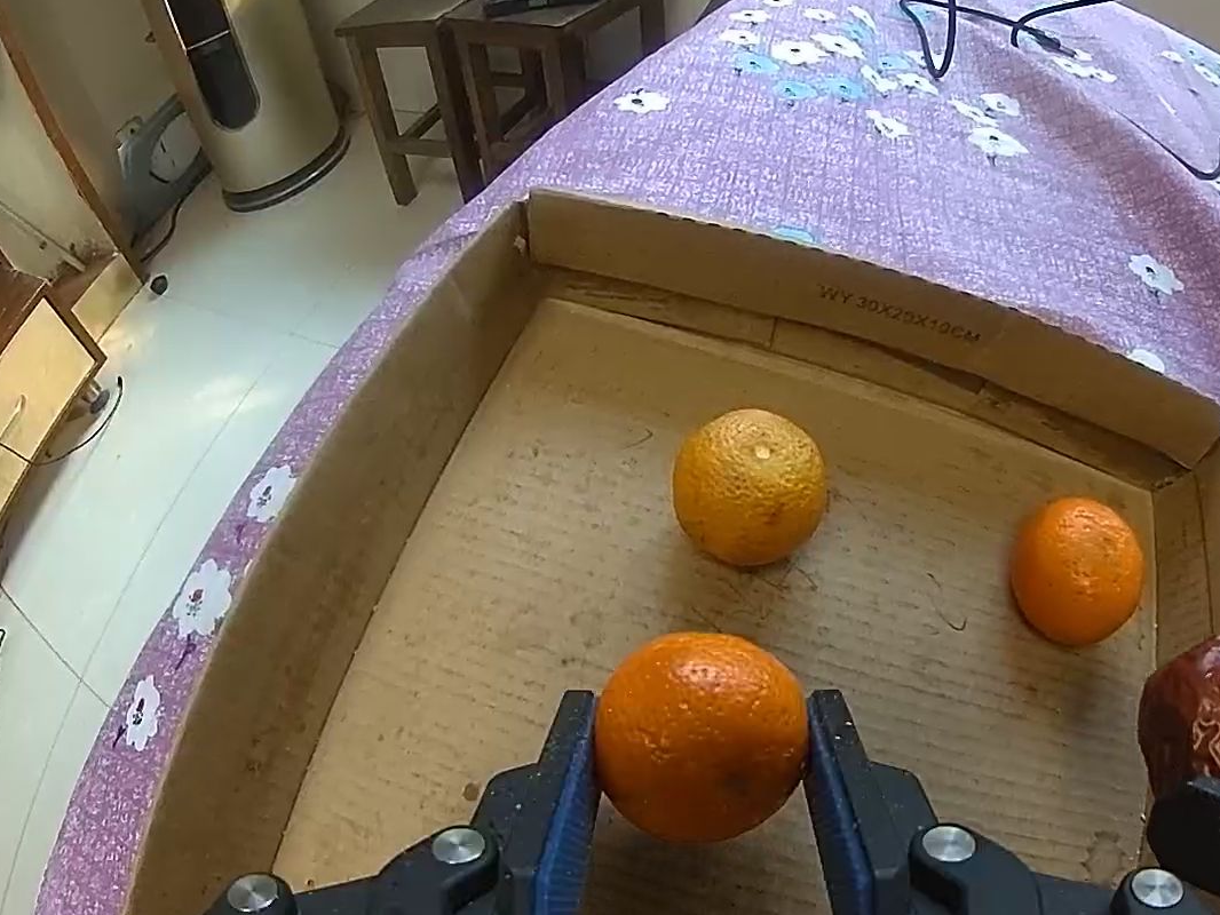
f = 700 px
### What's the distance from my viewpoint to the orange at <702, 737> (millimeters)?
100 mm

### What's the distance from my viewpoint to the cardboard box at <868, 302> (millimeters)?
164 mm

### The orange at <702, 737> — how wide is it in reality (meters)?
0.034 m

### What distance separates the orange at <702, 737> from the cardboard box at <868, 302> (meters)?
0.115 m

